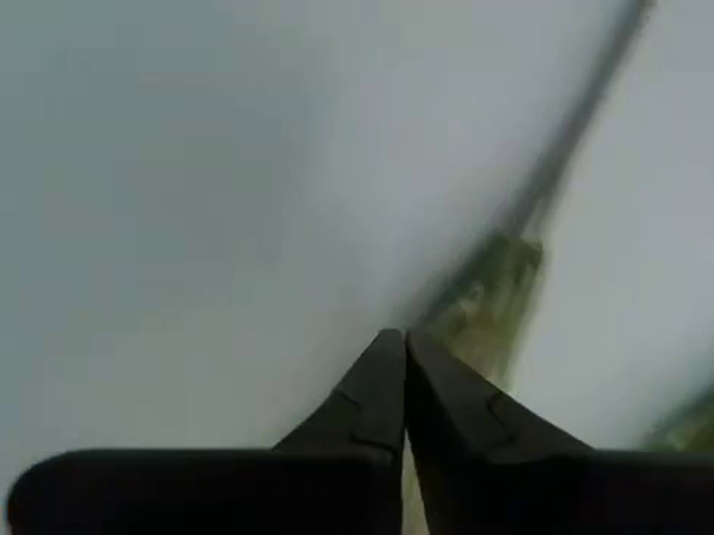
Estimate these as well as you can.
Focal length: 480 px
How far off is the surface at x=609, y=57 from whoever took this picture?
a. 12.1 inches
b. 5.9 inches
b

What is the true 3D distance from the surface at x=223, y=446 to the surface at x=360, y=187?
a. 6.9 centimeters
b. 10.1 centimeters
b

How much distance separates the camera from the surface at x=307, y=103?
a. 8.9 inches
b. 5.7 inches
b

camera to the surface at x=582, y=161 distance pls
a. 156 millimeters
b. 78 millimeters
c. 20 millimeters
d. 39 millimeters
a

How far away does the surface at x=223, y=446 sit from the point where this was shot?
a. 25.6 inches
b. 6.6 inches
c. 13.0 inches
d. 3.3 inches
b

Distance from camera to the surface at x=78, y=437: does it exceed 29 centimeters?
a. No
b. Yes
a

